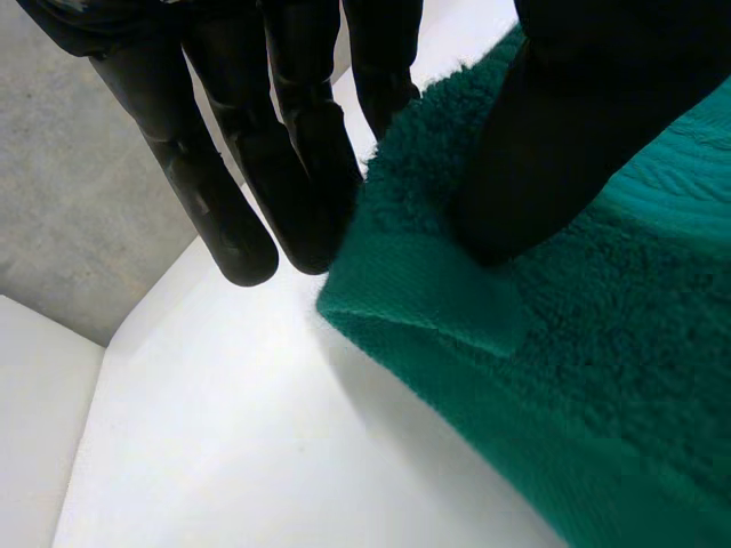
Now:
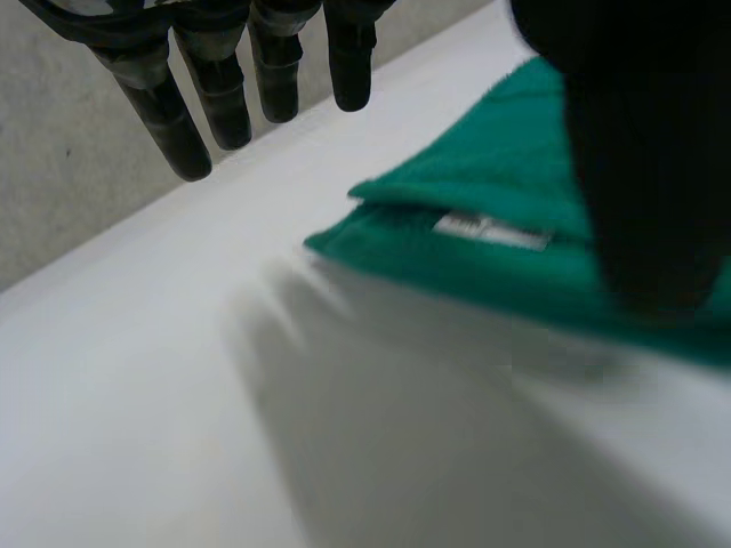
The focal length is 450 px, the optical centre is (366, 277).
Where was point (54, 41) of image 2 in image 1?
out of view
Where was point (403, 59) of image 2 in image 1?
out of view
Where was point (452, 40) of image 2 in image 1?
out of view
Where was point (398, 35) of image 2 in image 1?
out of view
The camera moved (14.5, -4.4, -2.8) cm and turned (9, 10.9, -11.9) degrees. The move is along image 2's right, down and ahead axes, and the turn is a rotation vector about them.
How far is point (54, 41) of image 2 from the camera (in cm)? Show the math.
Match in image 1: out of view, so can't triangulate
Depth ≈ 50.3 cm
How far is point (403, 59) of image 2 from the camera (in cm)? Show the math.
Match in image 1: out of view, so can't triangulate
Depth ≈ 66.3 cm
